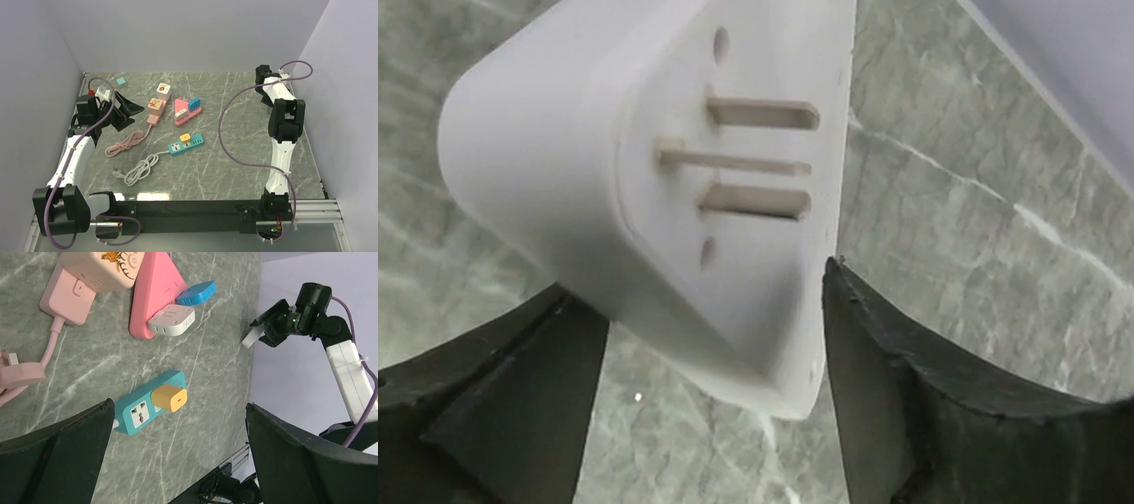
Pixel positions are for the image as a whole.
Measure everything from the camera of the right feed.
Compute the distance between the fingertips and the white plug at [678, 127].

about 5.9 centimeters

